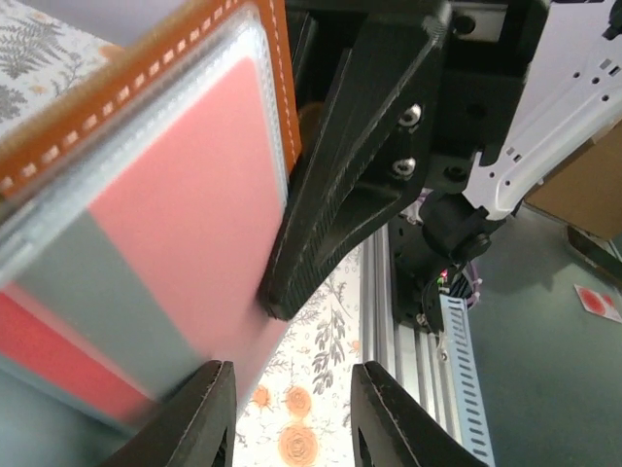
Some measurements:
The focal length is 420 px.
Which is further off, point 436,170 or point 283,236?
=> point 436,170
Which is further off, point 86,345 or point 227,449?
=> point 227,449
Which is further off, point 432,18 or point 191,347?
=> point 432,18
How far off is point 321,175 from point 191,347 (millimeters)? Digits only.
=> 50
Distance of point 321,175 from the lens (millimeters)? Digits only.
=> 103
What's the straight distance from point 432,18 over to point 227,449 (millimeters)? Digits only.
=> 112
